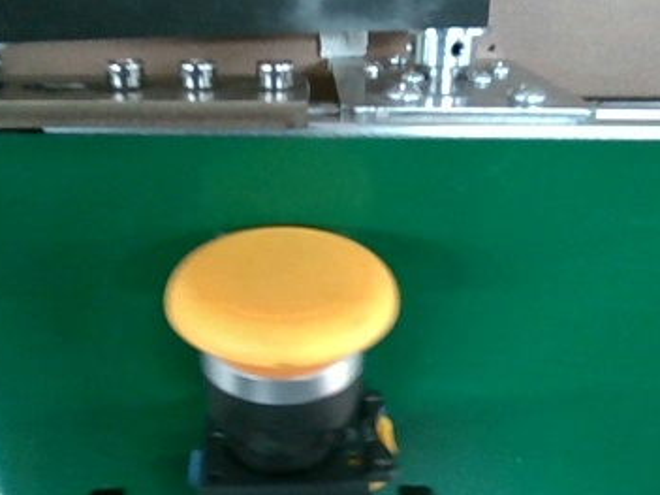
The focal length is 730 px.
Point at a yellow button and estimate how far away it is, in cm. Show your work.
Location: (275, 300)
Endpoints: (164, 302), (397, 302)
Size in pixels = 397 - 164 = 233 px
Real size ≈ 4.4 cm
Distance from the camera = focal length * real size / size in pixels = 730 * 4.4 / 233 = 13.8 cm
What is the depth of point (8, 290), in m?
0.147
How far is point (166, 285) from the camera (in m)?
0.147
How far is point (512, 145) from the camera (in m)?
0.136
